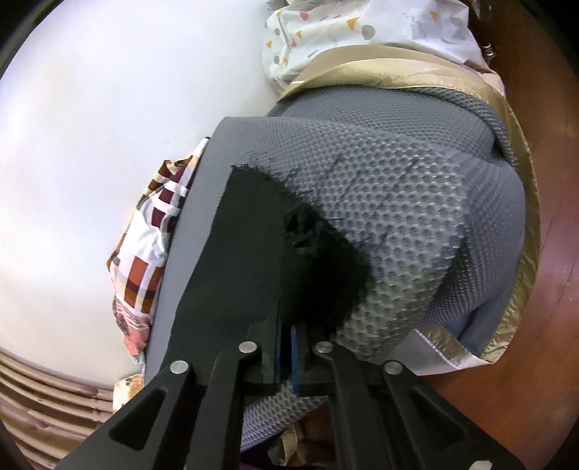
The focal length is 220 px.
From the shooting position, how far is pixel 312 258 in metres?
0.10

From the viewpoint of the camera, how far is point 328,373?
0.215 ft

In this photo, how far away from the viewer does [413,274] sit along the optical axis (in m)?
0.09

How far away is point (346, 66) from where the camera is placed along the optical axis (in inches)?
9.46

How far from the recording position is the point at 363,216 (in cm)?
11.3

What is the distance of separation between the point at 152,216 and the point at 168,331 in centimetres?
31.3

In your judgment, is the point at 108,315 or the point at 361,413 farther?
the point at 108,315

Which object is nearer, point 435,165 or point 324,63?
point 435,165

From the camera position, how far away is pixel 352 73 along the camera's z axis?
9.26 inches

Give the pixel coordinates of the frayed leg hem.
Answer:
(307,231)

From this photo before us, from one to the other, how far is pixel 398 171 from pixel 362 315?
0.07 metres

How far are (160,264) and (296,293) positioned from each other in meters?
0.59

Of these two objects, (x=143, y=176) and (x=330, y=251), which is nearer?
(x=330, y=251)

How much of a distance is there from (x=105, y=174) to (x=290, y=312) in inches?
29.35

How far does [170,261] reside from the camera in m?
0.52

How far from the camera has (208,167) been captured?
42.9 centimetres

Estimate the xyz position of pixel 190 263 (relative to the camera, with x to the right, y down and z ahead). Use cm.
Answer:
(-17.5, 3.3, 37.3)

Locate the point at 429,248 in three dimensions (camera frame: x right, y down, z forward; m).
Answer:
(0.061, 0.001, 0.082)
